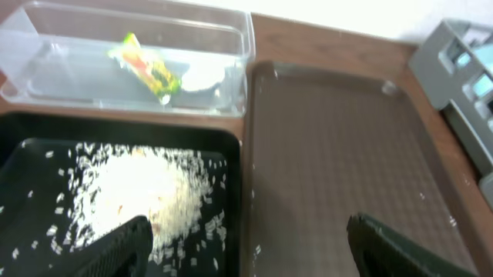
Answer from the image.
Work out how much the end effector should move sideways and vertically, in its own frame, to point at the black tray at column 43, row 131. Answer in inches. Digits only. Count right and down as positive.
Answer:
-9.5, 1.9
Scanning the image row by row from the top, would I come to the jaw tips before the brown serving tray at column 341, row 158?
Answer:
no
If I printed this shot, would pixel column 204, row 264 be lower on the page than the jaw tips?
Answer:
yes
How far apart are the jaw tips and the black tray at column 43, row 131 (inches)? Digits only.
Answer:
12.4
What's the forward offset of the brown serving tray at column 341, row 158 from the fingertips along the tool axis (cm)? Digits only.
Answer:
24.0
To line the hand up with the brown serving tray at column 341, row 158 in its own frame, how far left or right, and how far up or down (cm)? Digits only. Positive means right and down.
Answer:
13.4, 11.1
